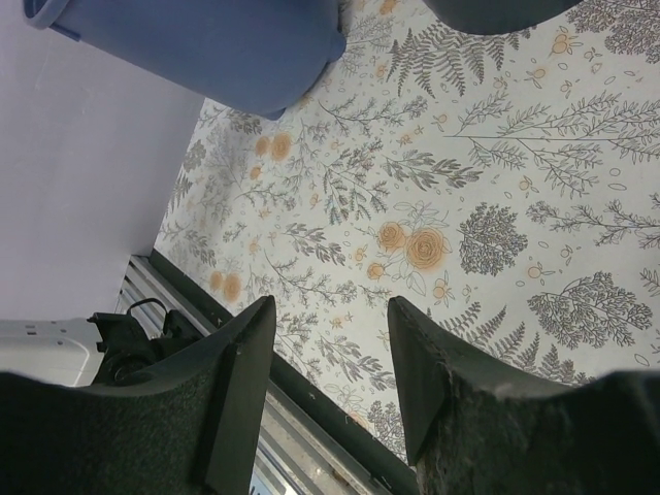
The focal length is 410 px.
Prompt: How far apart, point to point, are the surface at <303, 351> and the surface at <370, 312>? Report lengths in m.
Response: 0.099 meters

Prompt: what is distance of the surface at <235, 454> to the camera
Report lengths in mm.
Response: 91 millimeters

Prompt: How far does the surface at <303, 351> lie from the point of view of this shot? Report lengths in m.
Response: 0.452 meters

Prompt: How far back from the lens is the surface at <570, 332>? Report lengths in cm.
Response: 29.1 centimeters

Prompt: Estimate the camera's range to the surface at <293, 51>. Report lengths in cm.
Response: 43.8 centimeters

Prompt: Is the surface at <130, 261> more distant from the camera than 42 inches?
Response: no

